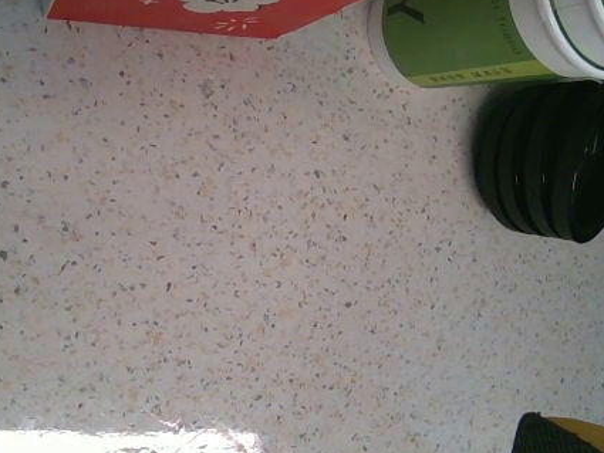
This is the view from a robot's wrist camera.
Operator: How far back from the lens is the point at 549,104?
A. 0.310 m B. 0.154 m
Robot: A
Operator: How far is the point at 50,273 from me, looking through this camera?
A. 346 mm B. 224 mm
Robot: B
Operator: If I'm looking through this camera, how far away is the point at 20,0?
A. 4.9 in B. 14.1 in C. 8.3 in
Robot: C
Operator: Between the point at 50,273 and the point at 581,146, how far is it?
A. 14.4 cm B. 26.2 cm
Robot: B
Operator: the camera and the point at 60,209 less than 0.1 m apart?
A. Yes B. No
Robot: B
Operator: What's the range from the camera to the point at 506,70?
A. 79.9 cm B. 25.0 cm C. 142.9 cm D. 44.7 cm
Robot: B
